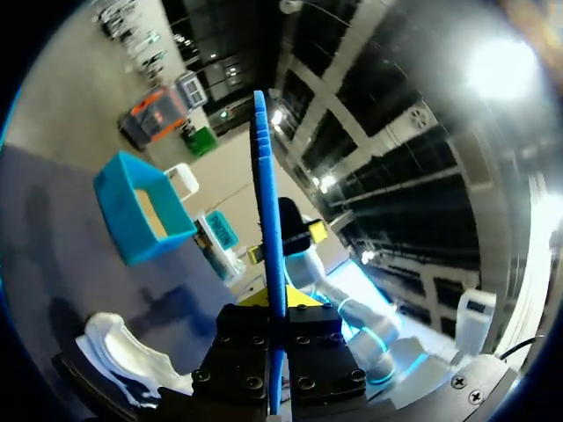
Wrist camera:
Operator: Let me know the depth of pixel (305, 104).
Robot: 17.3 ft.
Operator: Give the 3D distance separating pixel (368, 226) and pixel (355, 216).
Robot: 2.0 ft.
Operator: By how much does the camera's distance to pixel (396, 179) exceed its distance to pixel (131, 145)?
Robot: 6.3 ft.
Operator: What depth does the camera see pixel (368, 226) at?
Robot: 20.2 ft.
Operator: Can you tell how far pixel (355, 216) is from the camera?
Robot: 21.5 ft.
Operator: Now determine: pixel (291, 180) or pixel (132, 245), which is farther from the camera?
Robot: Pixel (291, 180).
Operator: What distance separates pixel (131, 145) from pixel (396, 179)?
Robot: 19.7 ft.
